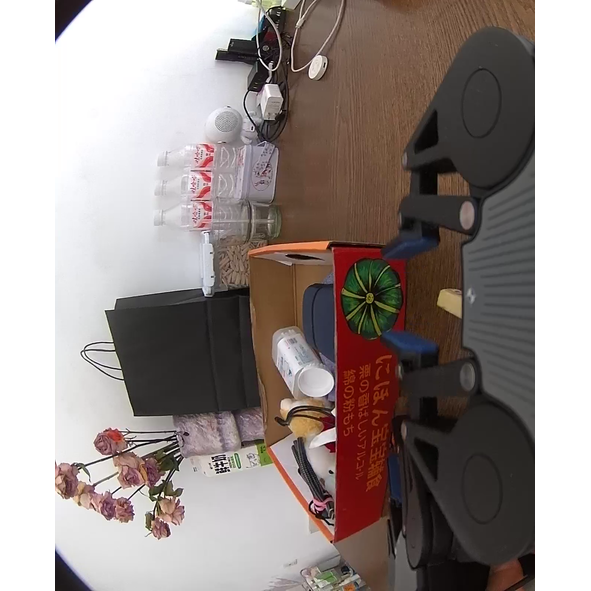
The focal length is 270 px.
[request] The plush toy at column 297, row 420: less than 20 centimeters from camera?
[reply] no
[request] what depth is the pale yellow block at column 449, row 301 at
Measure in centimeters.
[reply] about 15.6 centimeters
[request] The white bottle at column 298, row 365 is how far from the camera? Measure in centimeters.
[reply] about 32.9 centimeters
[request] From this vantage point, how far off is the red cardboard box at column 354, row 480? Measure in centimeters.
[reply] about 21.2 centimeters
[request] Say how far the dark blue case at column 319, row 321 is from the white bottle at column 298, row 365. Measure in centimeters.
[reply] about 9.8 centimeters
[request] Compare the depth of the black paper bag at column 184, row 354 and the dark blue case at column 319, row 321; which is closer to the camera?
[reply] the dark blue case
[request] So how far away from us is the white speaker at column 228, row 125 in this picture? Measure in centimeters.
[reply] about 45.5 centimeters
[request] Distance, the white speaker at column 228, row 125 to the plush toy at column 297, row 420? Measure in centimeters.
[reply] about 53.9 centimeters
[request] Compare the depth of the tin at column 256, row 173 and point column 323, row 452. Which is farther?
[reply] the tin at column 256, row 173
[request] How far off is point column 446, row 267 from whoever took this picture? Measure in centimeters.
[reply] about 18.0 centimeters
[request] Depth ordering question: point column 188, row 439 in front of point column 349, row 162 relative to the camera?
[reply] no
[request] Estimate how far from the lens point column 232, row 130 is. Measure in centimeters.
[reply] about 46.5 centimeters
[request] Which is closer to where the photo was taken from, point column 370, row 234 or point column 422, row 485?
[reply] point column 422, row 485
